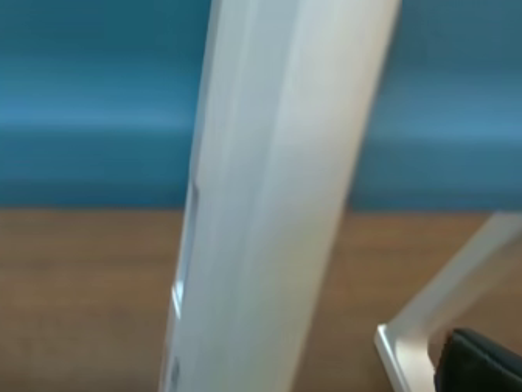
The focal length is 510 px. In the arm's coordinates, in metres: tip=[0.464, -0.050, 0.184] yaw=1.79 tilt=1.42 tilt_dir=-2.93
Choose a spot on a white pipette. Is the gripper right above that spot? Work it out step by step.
White pipette: at (281, 161)
Where the gripper would land: below the picture
Error right in the picture ≈ 0.013 m
Error up in the picture ≈ 0.021 m
Picture right, in the arm's axes = (cos(yaw), sin(yaw)) = (cos(1.79), sin(1.79)) = (-0.217, 0.976)
Picture up, in the arm's axes = (-sin(yaw), cos(yaw)) = (-0.976, -0.217)
Move = error right · picture right + error up · picture up = 0.013 · (-0.217, 0.976) + 0.021 · (-0.976, -0.217) = (-0.023, 0.008) m
New position = tip + move = (0.464, -0.050) + (-0.023, 0.008) = (0.441, -0.042) m
Distance to move = √((-0.023)² + 0.008²) = 0.024 m
Lined up (within 0.02 m)? 0.024 ≥ 0.02, so no
